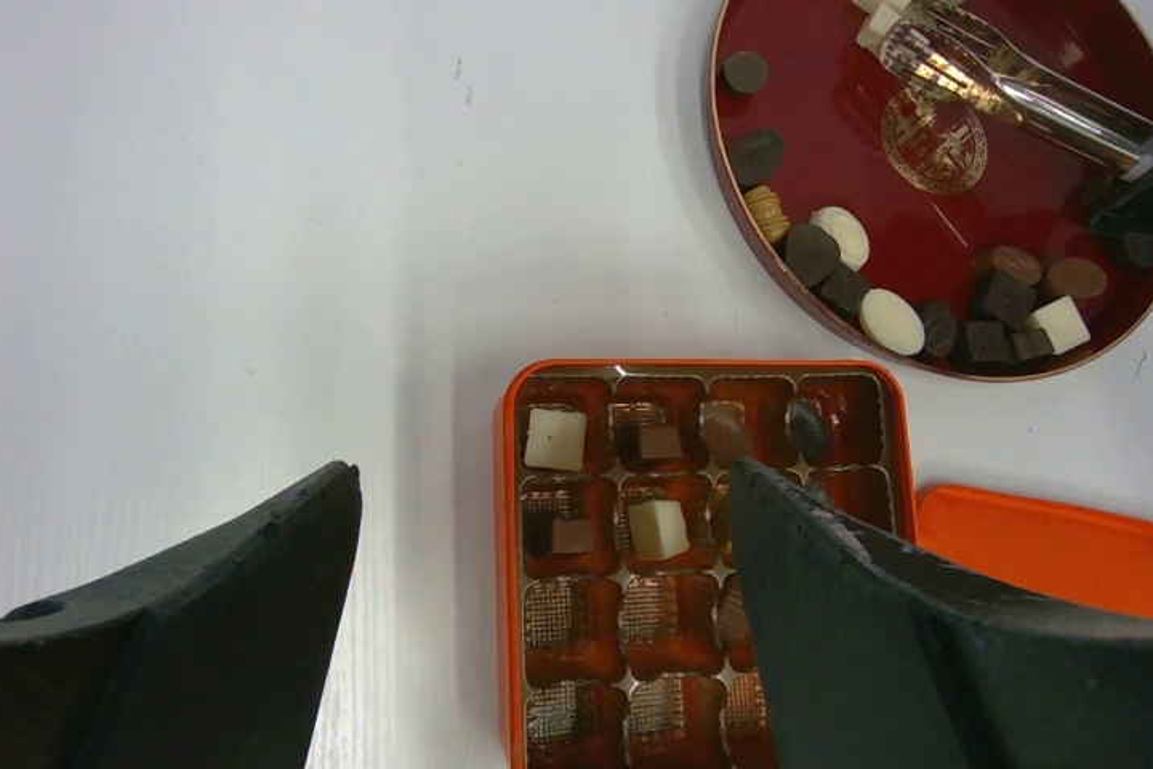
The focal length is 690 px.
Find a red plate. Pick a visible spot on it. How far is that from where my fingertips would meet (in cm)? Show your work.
Where the fingertips would meet: at (541, 473), depth ~ 14.9 cm
Red plate: at (990, 193), depth ~ 40.6 cm
Forward = object depth - fingertip depth = 40.6 - 14.9 = 25.7 cm
Right of the fingertips ~ 26.3 cm
Down from the fingertips ~ -13.3 cm
Total distance = sqrt(forward**2 + right**2 + down**2) = sqrt(25.7**2 + 26.3**2 + (-13.3)**2) = 39.1 cm
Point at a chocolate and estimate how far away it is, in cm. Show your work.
Location: (811, 247)
Opposite edges: (789, 233), (830, 273)
Apparent size = sqrt((830 - 789)**2 + (273 - 233)**2) = 57 px
True size ~ 3.0 cm
Depth = focal length * true size / apparent size = 690 * 3.0 / 57 = 36.3 cm
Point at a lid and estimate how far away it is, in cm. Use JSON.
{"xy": [1121, 564], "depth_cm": 38.0}
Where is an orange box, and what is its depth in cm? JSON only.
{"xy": [561, 588], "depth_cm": 30.7}
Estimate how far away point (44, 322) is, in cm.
31.1
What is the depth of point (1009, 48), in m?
0.369
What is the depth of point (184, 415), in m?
0.314
